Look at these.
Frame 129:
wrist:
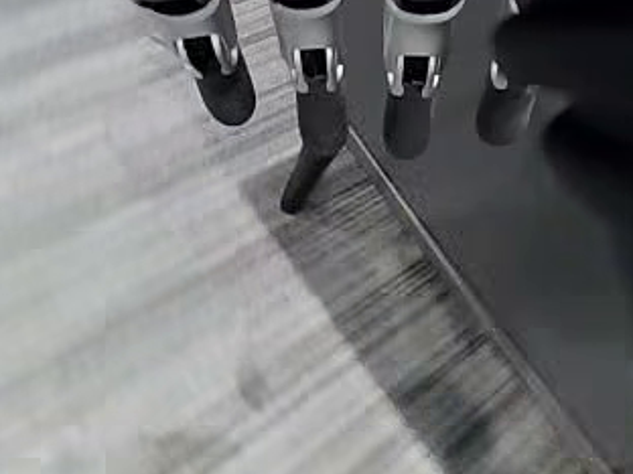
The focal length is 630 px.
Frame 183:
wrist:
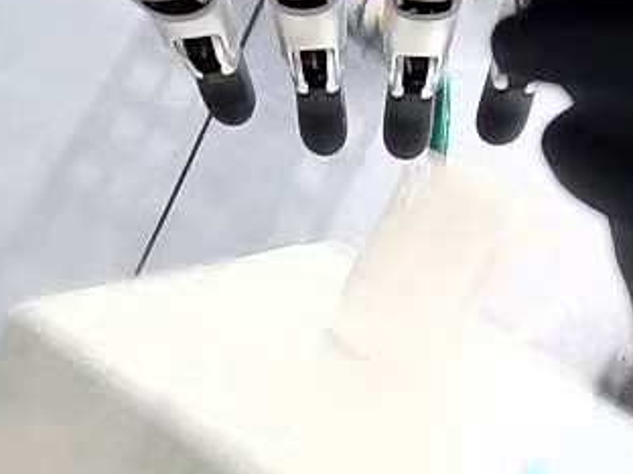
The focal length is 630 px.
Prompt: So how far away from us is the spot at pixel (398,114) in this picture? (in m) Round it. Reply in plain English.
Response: In this image, the depth of the spot at pixel (398,114) is roughly 0.17 m.

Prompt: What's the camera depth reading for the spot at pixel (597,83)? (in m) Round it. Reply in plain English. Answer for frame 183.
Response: The camera sees the spot at pixel (597,83) at a depth of 0.06 m.

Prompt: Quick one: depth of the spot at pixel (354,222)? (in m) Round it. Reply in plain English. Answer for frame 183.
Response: Seen from the camera, the spot at pixel (354,222) lies at a depth of 0.71 m.

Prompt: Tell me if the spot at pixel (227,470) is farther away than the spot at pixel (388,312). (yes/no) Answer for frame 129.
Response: no

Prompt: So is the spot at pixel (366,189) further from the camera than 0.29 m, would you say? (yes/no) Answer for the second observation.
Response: yes

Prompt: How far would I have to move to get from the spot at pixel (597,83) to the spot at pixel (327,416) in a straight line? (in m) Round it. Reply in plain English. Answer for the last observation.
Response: As the crow flies, the spot at pixel (597,83) to the spot at pixel (327,416) is 0.25 m.

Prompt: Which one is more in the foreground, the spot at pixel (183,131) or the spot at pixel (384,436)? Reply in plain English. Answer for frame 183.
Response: Of the spot at pixel (183,131) and the spot at pixel (384,436), the one in front from the camera's view is the spot at pixel (384,436).

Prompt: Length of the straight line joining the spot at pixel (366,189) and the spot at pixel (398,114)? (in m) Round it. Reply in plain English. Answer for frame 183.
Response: The Euclidean distance from the spot at pixel (366,189) to the spot at pixel (398,114) measures 0.54 m.

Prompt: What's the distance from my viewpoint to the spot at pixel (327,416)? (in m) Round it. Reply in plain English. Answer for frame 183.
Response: The spot at pixel (327,416) appears at a camera distance of 0.29 m.

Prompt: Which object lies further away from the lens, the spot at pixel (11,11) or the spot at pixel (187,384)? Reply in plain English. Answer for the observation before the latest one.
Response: Of the two, the spot at pixel (11,11) and the spot at pixel (187,384), the farther is the spot at pixel (11,11).

